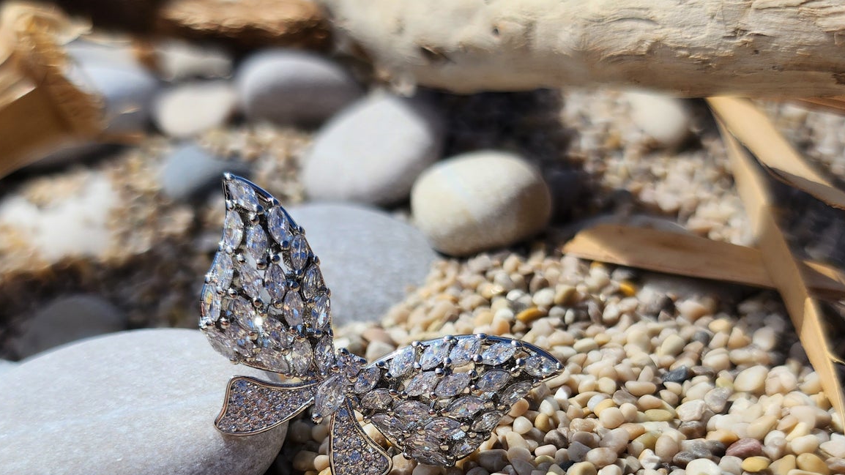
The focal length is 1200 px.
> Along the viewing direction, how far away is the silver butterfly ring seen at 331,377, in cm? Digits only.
11.8
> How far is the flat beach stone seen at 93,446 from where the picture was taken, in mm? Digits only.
118
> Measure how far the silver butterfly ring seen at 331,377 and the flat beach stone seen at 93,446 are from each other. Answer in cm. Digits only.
2.4
